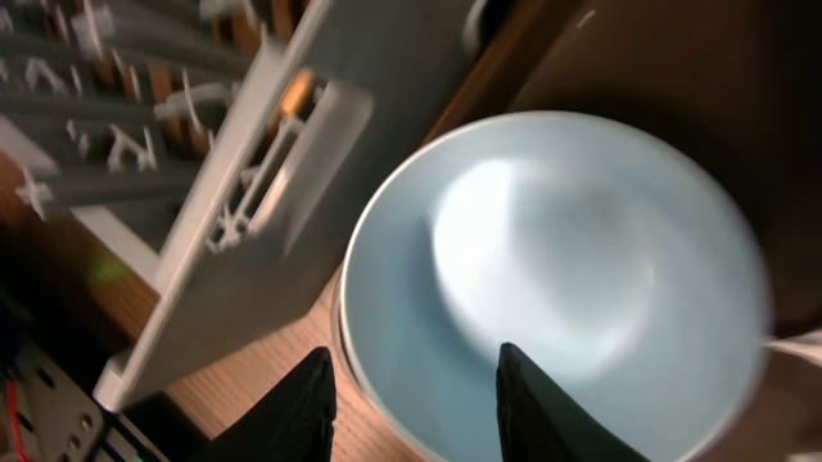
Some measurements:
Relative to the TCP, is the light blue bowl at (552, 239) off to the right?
Yes
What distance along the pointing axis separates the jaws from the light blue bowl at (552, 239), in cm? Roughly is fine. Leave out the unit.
7
